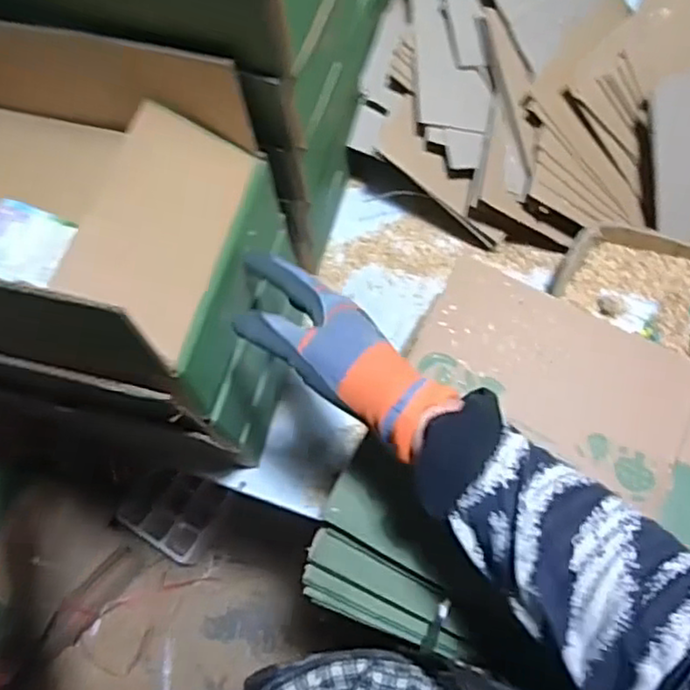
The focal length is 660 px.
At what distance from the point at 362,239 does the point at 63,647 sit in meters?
1.007

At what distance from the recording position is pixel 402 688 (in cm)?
45.4

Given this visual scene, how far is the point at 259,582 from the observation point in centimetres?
137.8

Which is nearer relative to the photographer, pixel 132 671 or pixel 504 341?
pixel 504 341

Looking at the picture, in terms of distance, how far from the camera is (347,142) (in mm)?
748

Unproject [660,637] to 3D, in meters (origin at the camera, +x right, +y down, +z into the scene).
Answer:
(0.160, 0.147, 0.331)

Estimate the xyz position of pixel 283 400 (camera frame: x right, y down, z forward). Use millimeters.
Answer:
(-65, 58, 729)

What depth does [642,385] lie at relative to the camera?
0.575 meters

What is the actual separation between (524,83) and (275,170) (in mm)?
333

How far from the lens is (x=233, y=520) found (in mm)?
1379

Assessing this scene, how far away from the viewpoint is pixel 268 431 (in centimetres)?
72.1

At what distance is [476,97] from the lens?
2.349ft

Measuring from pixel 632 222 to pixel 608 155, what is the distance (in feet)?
0.267

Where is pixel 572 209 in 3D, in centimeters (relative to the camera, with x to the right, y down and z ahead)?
(25.3, -15.1, 70.1)

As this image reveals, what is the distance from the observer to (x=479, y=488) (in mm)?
391

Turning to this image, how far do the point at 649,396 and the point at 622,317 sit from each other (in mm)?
122

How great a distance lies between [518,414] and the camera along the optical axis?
578 millimetres

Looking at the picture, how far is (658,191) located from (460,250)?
23.3 centimetres

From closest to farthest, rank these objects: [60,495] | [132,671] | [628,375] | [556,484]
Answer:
[556,484]
[628,375]
[60,495]
[132,671]

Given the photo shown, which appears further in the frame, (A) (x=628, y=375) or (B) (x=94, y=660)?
(B) (x=94, y=660)

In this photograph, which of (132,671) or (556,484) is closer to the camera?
(556,484)

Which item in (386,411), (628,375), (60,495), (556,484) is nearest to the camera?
(556,484)

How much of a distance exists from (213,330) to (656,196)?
52.1 cm
